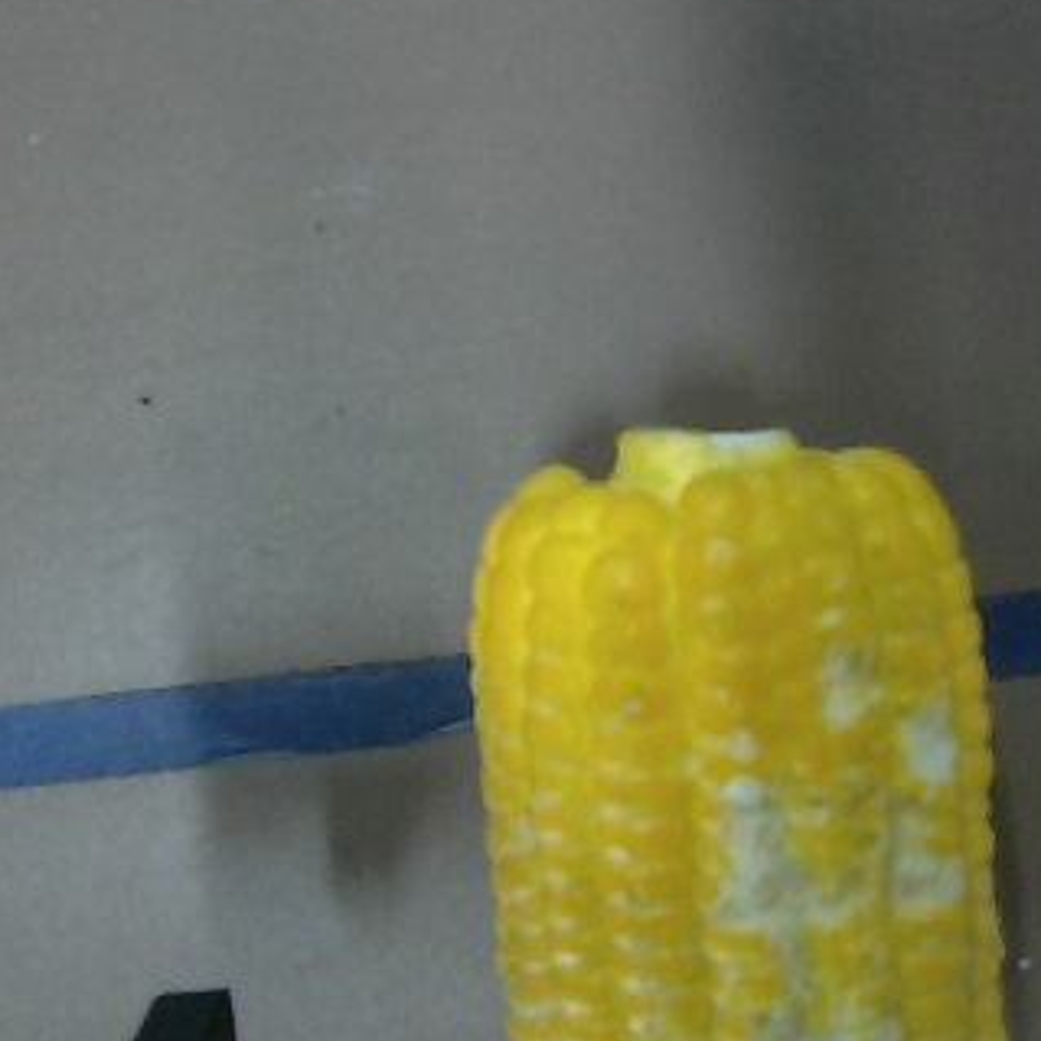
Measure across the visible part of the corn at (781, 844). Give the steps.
Real size ≈ 4.8 cm
Edges: (490, 861), (991, 833)
Apparent size = √((991 - 490)² + (861 - 833)²) = 502 px
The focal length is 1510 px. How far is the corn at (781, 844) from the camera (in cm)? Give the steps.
Distance = focal length · real size / apparent size = 1510 · 4.8 / 502 = 14.4 cm
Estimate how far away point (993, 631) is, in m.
0.18
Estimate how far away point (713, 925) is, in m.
0.13
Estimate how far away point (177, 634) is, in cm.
17.9
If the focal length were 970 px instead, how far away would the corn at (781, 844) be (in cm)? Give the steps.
Distance = focal length · real size / apparent size = 970 · 4.8 / 502 = 9.3 cm
